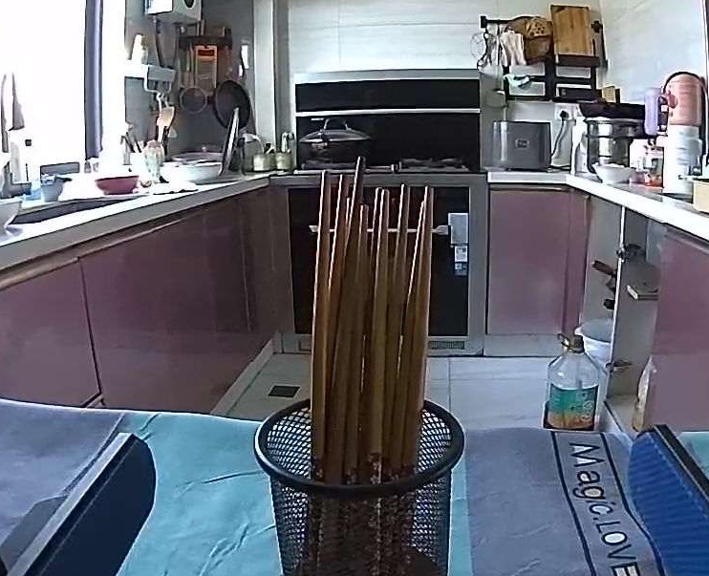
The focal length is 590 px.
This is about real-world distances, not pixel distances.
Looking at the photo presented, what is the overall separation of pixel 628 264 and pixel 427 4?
1.777 meters

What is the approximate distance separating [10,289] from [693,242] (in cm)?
132.2

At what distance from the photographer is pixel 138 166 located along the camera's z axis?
2.288m

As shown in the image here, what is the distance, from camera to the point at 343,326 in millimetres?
287

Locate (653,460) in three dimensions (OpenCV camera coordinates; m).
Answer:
(0.056, 0.033, 0.097)

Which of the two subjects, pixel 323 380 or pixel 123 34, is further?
pixel 123 34

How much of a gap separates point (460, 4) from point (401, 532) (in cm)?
291.7

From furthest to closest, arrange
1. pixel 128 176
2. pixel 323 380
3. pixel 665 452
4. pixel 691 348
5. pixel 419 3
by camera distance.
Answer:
pixel 419 3
pixel 128 176
pixel 691 348
pixel 323 380
pixel 665 452

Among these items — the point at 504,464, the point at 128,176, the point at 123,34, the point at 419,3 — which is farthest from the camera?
the point at 419,3

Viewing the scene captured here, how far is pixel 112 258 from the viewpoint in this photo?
4.128 feet

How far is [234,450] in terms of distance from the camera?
1.332ft

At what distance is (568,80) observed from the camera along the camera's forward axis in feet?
8.701

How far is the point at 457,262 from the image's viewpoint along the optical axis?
242.9 cm

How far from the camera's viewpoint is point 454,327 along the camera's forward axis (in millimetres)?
2507

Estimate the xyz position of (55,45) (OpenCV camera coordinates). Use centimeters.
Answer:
(-120.3, -95.2, 197.5)

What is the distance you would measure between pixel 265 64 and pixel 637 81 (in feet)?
5.889

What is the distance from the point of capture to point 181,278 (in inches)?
65.52

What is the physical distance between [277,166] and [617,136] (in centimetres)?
157.0

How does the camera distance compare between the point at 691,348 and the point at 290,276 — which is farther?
the point at 290,276

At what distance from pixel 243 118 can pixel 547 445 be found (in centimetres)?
274.5

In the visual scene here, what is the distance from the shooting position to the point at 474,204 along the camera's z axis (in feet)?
7.719

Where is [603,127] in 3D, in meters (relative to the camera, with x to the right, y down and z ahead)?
(0.916, -0.593, 1.974)

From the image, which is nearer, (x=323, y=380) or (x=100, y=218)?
(x=323, y=380)
